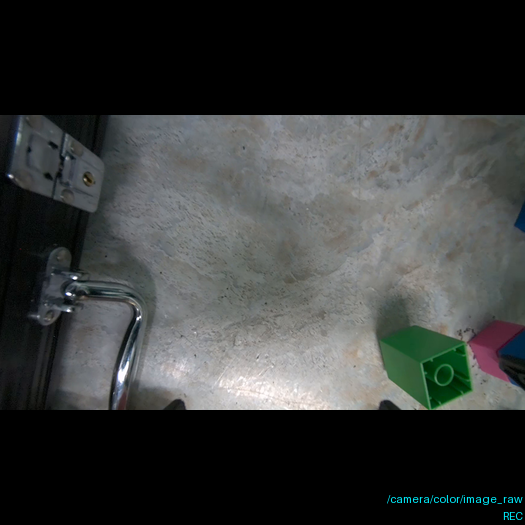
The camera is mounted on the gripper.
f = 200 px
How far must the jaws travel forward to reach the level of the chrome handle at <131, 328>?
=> The remaining forward travel before the fingers are even with the chrome handle at <131, 328> is 1.5 inches.
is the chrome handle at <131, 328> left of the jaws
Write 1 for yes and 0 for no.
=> 1
